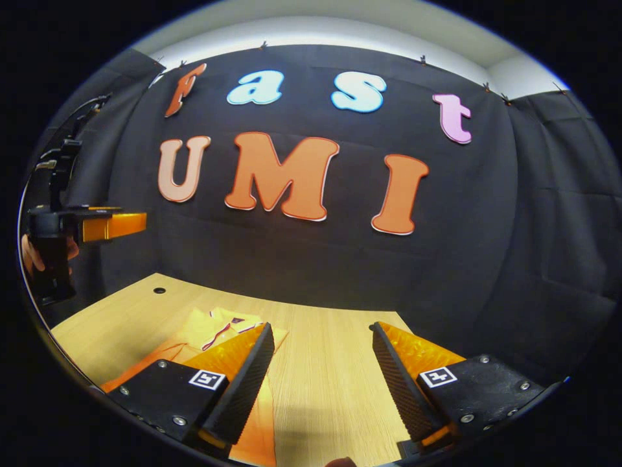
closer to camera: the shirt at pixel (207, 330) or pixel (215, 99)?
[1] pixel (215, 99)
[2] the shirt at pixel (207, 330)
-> 2
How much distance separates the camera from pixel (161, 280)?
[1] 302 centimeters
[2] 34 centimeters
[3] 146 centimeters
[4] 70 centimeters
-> 4
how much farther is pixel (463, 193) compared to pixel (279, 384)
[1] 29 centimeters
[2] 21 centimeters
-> 1
